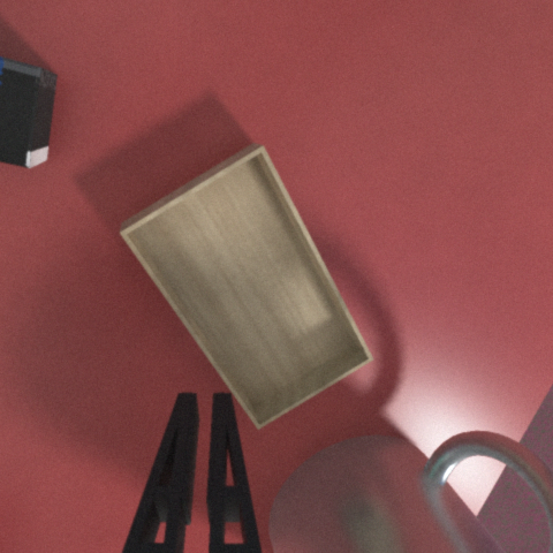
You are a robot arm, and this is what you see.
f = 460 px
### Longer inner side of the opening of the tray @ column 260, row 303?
3.6 inches

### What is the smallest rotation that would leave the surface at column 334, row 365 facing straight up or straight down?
90°

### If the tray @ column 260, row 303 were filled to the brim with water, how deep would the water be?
0.5 inches

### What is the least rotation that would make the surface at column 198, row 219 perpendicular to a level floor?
90°

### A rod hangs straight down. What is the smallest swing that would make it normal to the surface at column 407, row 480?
90°

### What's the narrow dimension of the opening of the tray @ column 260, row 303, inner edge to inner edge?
2.0 inches

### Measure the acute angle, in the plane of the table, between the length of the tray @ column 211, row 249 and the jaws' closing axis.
61°

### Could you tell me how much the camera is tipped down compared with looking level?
65°

